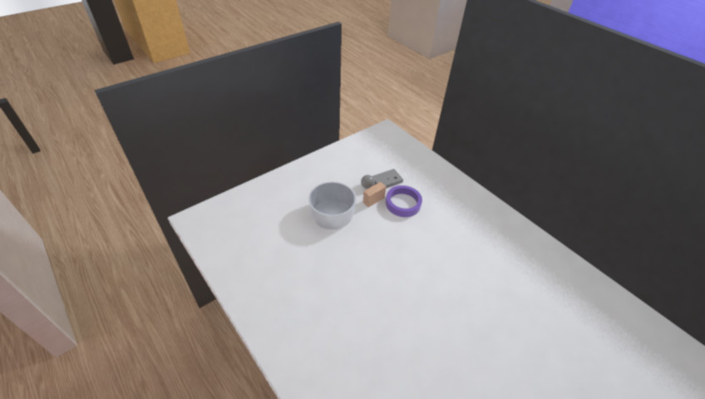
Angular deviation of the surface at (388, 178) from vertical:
90 degrees
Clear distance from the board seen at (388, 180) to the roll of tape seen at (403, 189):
2.4 cm
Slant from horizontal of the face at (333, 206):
0 degrees
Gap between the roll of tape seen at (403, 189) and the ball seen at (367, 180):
4.7 cm
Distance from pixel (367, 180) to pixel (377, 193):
5.7 cm
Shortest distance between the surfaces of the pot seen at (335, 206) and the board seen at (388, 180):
10.1 cm
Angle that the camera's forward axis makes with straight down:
44 degrees
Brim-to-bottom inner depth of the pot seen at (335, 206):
5.7 cm
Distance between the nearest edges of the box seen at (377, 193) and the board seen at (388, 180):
1.1 cm
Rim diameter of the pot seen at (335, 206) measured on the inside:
11.3 cm
